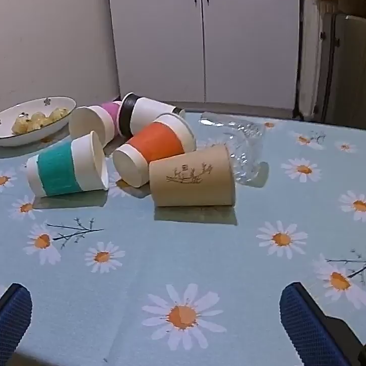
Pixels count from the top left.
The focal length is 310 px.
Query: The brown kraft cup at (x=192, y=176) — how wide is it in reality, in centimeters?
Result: 5.8cm.
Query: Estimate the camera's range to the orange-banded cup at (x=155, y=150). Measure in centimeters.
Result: 36.8cm.
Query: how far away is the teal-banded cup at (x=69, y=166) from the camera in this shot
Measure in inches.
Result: 13.8in.
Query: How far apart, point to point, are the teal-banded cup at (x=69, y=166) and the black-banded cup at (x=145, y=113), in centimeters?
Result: 16.6cm.
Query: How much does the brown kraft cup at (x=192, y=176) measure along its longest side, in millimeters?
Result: 87mm.
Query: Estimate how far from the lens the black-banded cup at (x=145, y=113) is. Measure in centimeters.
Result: 45.8cm.
